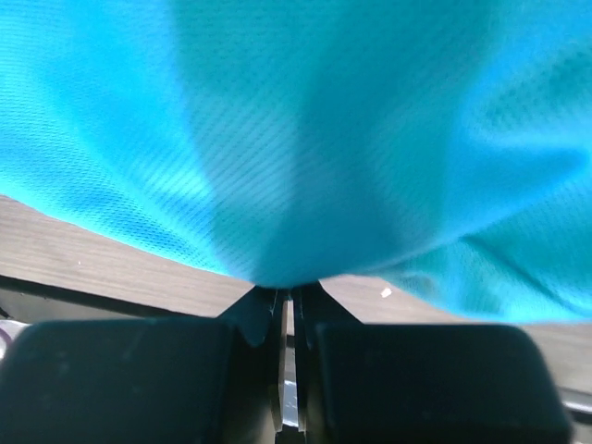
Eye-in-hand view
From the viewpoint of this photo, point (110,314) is 32.1 centimeters away.
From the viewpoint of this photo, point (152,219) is 10.2 centimeters away.
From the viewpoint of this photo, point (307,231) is 9.1 centimeters away.
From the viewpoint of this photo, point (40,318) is 38.2 centimeters away.
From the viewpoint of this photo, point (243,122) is 7.6 centimeters away.
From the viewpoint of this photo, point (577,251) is 9.9 centimeters away.
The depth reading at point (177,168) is 8.7 centimeters.
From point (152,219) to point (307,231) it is 4.5 centimeters.
